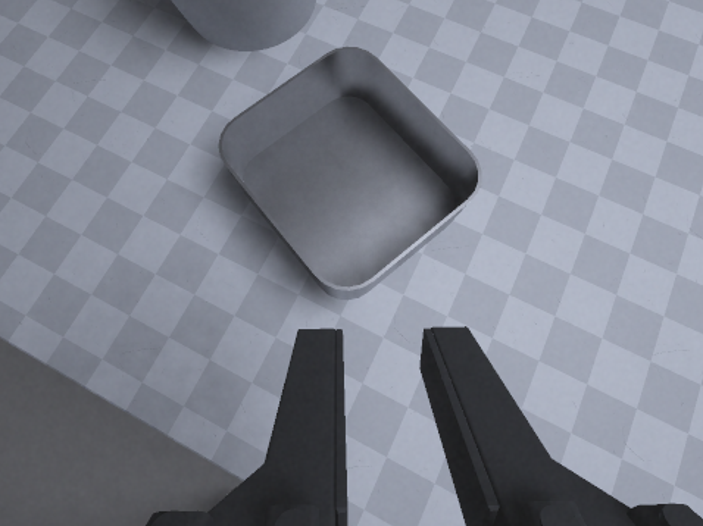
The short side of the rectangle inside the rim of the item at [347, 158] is 12.7 centimetres.
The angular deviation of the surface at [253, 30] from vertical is 12 deg.
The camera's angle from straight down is 12 deg.
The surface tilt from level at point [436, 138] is 90 deg.
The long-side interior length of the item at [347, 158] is 14.2 centimetres.
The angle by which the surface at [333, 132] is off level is 0 deg.
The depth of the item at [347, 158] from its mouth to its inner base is 5.1 centimetres.
